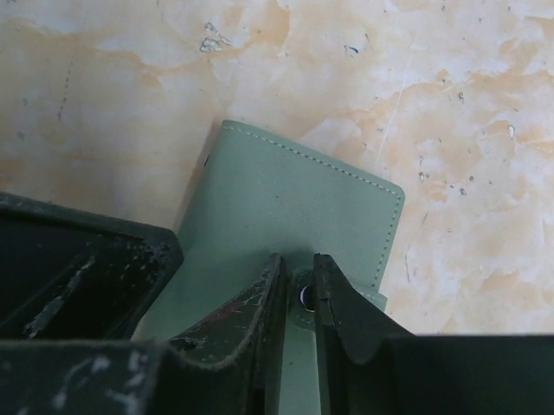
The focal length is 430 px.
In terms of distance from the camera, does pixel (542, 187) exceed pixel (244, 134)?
Yes
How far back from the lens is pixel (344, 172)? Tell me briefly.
It's 159 mm away.
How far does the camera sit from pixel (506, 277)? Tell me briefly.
Around 187 mm.
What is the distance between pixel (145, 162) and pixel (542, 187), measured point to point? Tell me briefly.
Approximately 177 mm.
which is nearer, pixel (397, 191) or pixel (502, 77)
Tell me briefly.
It's pixel (397, 191).
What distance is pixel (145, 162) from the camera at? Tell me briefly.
I'd estimate 161 mm.
